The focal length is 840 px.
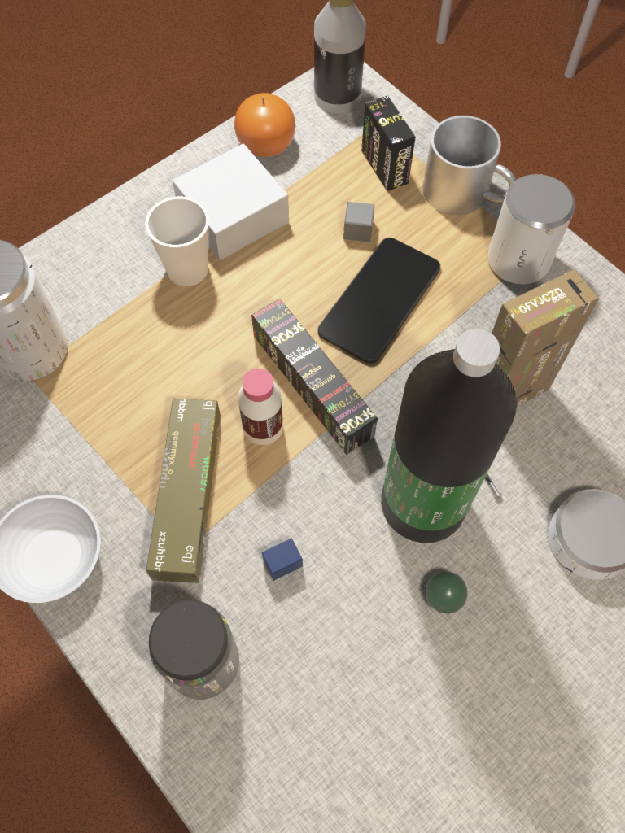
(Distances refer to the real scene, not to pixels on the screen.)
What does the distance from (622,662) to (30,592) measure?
0.567m

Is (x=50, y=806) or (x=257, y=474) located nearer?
(x=257, y=474)

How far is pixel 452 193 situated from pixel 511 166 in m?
1.360

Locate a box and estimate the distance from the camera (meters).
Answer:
[541, 332], 0.760 meters

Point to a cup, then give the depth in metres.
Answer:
(179, 229), 0.965 metres

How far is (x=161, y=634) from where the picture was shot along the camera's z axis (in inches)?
27.36

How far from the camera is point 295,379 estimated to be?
0.897m

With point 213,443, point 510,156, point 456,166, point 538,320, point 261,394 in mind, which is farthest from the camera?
point 510,156

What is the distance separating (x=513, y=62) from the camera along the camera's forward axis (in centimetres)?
241.0

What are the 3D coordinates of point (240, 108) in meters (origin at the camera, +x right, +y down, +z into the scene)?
(-0.087, -0.374, 1.025)

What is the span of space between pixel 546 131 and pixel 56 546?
1.932 m

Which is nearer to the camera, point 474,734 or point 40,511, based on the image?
point 474,734

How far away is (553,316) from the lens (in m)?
0.752

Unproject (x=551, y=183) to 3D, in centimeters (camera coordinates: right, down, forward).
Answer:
(25.7, -25.1, 90.8)

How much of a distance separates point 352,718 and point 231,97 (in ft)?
6.483

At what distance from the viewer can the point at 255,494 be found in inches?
34.23

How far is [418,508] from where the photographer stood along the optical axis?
76.7cm

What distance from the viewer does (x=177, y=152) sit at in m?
1.071

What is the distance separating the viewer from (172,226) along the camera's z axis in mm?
957
